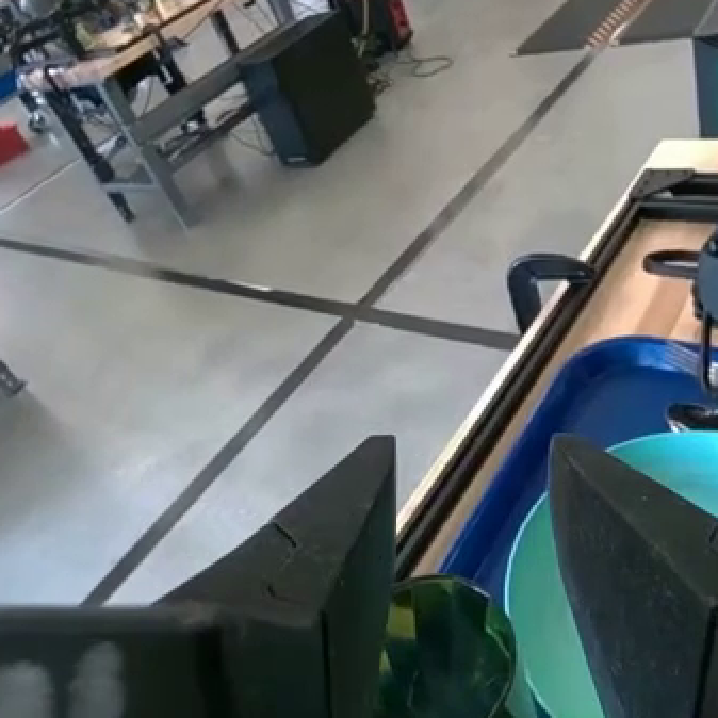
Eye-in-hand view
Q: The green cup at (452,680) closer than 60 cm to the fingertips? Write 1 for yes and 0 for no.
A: 1
